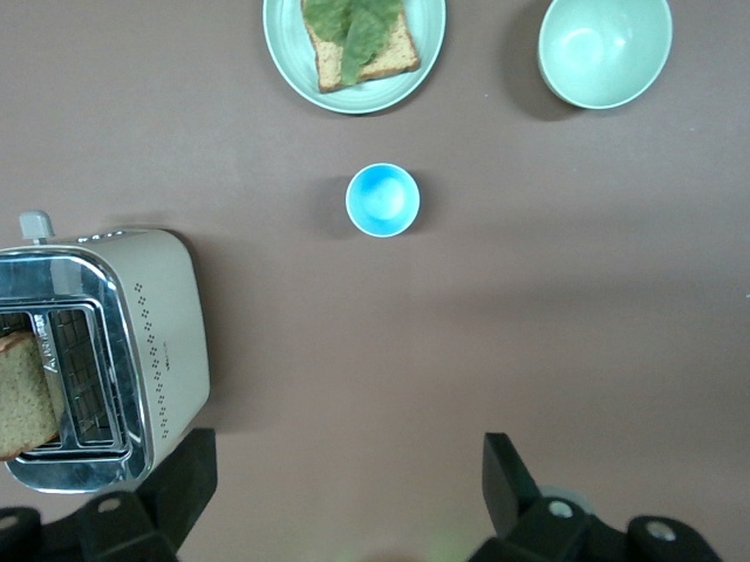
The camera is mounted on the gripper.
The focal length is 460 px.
gripper-frame offset to the toaster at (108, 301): Left 0.236 meters / up 0.026 meters / forward 0.248 meters.
